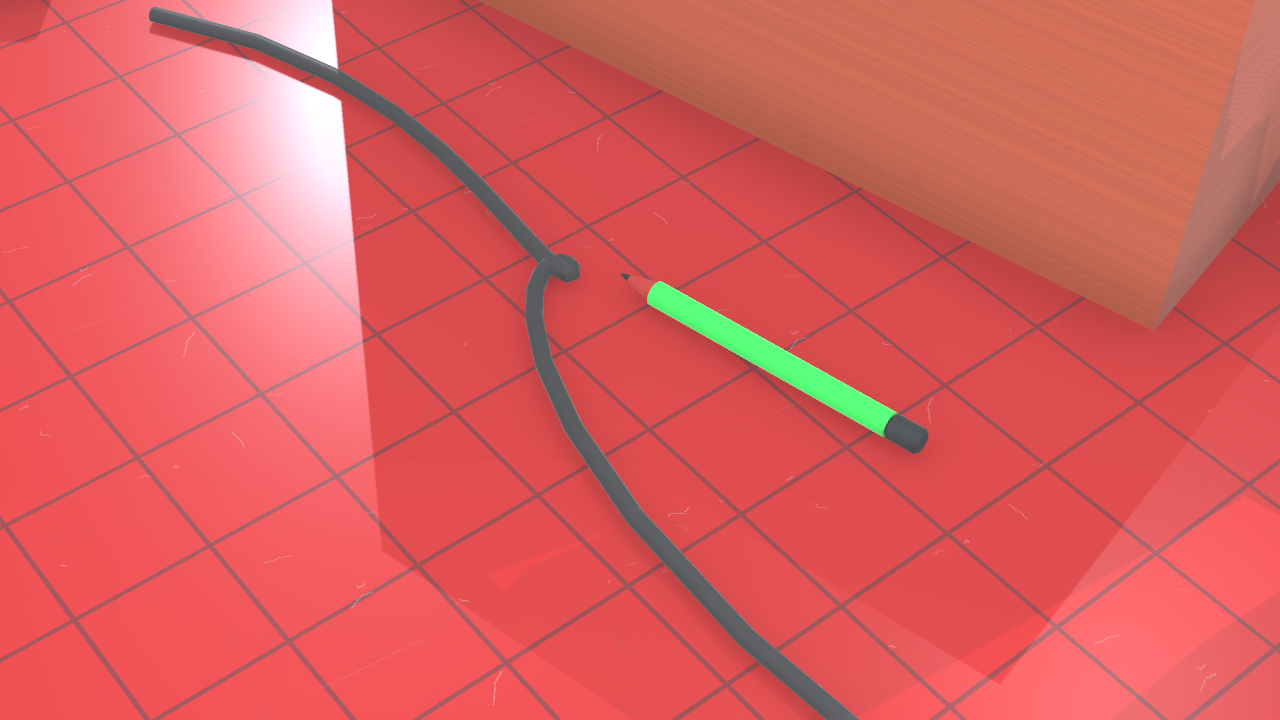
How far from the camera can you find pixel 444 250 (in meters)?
0.67

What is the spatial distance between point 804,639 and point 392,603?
12.3 cm

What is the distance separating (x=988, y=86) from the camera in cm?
63.5

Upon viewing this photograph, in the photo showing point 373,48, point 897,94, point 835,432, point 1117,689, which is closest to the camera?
point 1117,689

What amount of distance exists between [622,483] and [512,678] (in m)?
0.08

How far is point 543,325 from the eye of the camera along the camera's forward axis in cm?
63.8

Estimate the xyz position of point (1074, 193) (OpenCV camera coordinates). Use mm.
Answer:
(148, -57, 638)

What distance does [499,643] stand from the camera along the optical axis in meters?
0.55

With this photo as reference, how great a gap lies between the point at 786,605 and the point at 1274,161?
267 millimetres

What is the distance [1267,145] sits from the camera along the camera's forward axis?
2.170ft

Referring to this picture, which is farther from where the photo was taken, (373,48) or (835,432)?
(373,48)

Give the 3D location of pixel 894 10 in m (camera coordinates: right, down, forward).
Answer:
(0.087, -0.120, 0.642)

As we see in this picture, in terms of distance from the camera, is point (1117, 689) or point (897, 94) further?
point (897, 94)

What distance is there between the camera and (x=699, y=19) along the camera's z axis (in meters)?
0.70

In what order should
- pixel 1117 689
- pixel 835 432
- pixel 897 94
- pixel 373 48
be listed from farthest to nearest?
pixel 373 48 > pixel 897 94 > pixel 835 432 > pixel 1117 689

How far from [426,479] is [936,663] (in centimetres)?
16.9

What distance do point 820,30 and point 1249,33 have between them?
15.9cm

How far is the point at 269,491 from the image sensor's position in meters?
0.59

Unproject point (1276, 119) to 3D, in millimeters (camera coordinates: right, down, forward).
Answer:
(222, -84, 654)

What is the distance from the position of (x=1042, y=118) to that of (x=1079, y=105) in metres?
0.02

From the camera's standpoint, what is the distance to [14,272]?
2.159ft

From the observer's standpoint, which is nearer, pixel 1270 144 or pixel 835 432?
pixel 835 432

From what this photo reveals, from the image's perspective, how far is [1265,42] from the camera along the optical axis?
23.12 inches
